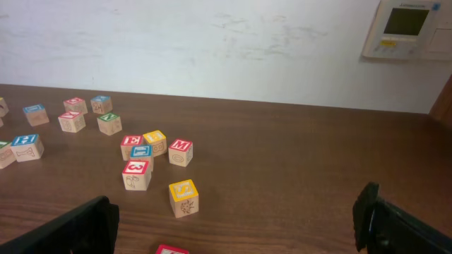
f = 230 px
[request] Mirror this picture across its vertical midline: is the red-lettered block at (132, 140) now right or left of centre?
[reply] right
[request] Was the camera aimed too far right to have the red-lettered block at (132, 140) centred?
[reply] yes
